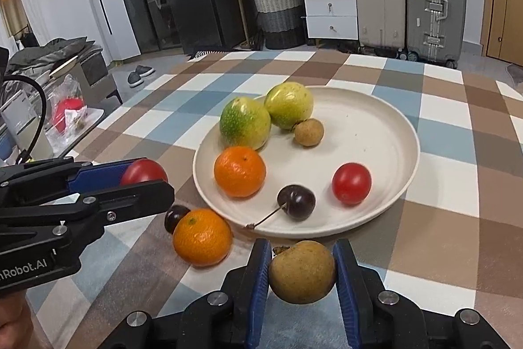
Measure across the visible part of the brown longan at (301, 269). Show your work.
True span: about 2.6 cm
Opposite edges: (298, 242), (306, 304)
Span in pixels = sqrt((306 - 298)^2 + (304 - 242)^2) = 63 px
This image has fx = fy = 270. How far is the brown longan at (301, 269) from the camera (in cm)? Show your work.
Depth = focal length * true span / span in pixels = 270 * 2.6 / 63 = 11.1 cm
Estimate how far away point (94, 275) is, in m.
0.178
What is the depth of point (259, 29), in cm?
187.0
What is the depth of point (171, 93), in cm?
41.3
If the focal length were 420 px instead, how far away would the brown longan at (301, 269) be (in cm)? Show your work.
Depth = focal length * true span / span in pixels = 420 * 2.6 / 63 = 17.3 cm
